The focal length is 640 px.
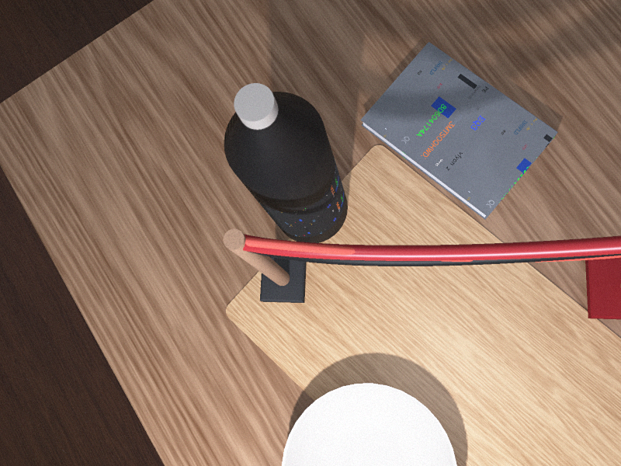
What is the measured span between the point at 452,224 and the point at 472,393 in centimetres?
18.9

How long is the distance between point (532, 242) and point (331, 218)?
23.9cm

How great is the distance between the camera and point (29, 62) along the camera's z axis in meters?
1.572

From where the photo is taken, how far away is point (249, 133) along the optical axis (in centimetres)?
49.4

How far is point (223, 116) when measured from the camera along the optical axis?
0.814m

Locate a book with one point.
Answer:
(458,130)

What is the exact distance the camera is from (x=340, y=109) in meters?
0.795

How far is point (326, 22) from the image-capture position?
82.2cm

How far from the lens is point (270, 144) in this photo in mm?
500

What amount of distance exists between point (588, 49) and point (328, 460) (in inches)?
22.29

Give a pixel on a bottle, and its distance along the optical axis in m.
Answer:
(286, 162), 0.517 m

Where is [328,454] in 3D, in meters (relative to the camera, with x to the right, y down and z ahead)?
(0.020, 0.243, 0.705)

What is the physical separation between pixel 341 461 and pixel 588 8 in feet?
1.989

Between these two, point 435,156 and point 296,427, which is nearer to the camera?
point 296,427

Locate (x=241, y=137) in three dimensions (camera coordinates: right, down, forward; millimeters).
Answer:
(-55, -75, 507)

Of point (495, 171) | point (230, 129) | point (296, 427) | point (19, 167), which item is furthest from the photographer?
point (19, 167)

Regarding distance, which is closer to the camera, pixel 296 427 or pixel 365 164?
pixel 296 427

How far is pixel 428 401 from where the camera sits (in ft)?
2.319

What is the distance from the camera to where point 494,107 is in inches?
29.52
